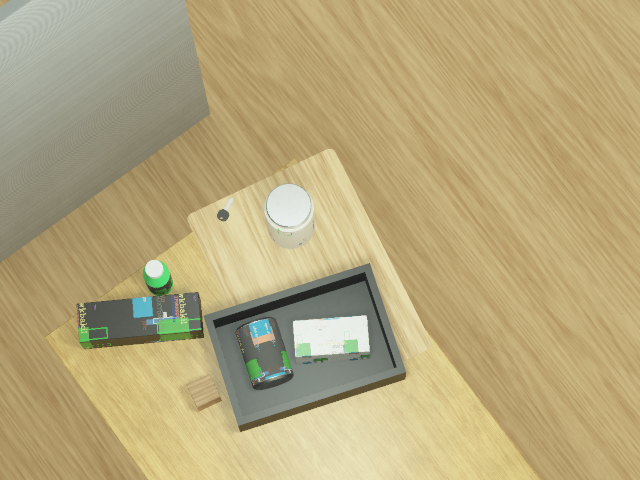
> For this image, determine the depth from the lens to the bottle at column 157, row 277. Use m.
I'd estimate 3.85 m.
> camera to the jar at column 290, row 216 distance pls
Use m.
It's roughly 3.83 m from the lens.
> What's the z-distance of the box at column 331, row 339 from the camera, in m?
Looks like 3.85 m.
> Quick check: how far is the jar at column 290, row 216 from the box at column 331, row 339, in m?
I'd say 0.22 m.
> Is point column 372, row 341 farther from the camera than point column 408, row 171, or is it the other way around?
Point column 408, row 171 is the farther one.
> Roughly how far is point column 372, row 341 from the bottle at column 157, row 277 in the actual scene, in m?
Roughly 0.39 m.
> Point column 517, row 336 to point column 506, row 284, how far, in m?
Somewhere around 0.11 m.
